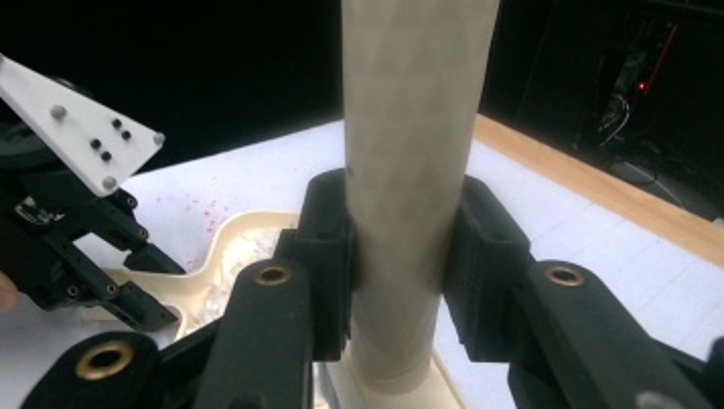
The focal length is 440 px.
**Estimate the distance from the camera to the brush at (x=412, y=134).
1. 11 cm
2. 7 cm
3. 26 cm
4. 17 cm**
2

**Which is farther out, the spot at pixel (x=250, y=169) or the spot at pixel (x=250, y=256)?
1. the spot at pixel (x=250, y=256)
2. the spot at pixel (x=250, y=169)**
2

**Could you check if the spot at pixel (x=441, y=69) is closer to the camera than 2.7 cm?
1. Yes
2. No**
2

**I want to know how far the spot at pixel (x=205, y=130) is from the camera.
1. 157 cm
2. 88 cm**
2

**Could you estimate how far the spot at pixel (x=19, y=359) is from the camera?
1. 48 cm
2. 26 cm**
2

**So how far away from us is the spot at pixel (x=402, y=199) in this picture?
1. 2 cm
2. 4 cm
3. 15 cm
4. 8 cm**
4

**how far is it the brush at (x=412, y=134) to the spot at pixel (x=59, y=310)
1. 65 cm
2. 31 cm
3. 137 cm
4. 15 cm**
2

**Please give distance of the spot at pixel (x=19, y=359) from the spot at pixel (x=250, y=169).
1. 24 cm
2. 35 cm**
1

